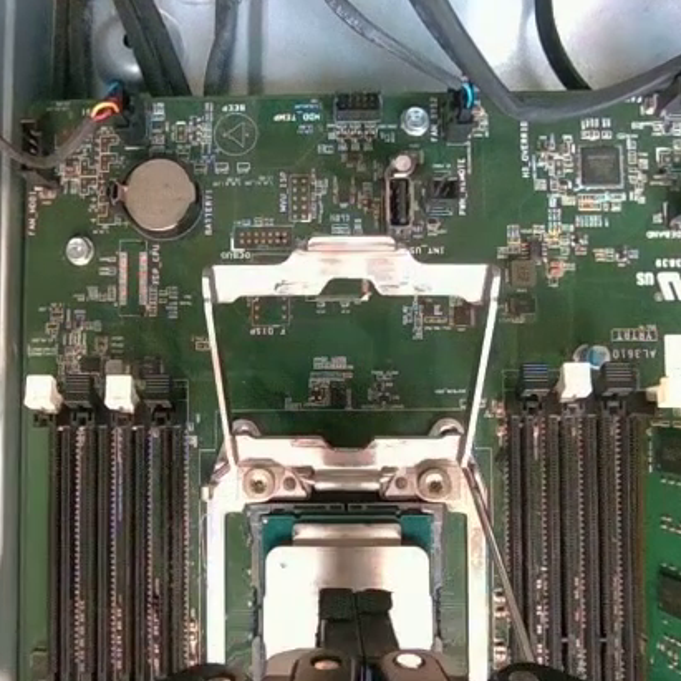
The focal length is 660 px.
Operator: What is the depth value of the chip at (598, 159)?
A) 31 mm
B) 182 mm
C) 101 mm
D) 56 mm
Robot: B
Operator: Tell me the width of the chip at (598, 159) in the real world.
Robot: 11 mm
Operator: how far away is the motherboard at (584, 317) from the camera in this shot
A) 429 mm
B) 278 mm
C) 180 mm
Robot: C
